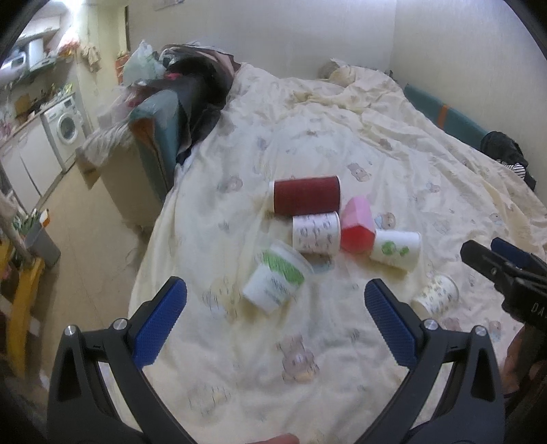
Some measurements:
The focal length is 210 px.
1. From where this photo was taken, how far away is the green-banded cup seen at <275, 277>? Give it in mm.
Depth: 254 millimeters.
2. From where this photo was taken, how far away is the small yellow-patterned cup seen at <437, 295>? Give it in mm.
Depth: 235 millimeters.
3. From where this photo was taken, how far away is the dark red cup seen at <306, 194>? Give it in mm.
Depth: 362 millimeters.
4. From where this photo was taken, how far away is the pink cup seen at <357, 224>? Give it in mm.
Depth: 324 millimeters.
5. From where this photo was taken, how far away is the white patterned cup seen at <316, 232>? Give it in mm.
Depth: 312 millimeters.
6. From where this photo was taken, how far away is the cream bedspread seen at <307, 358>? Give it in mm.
Depth: 230 millimeters.
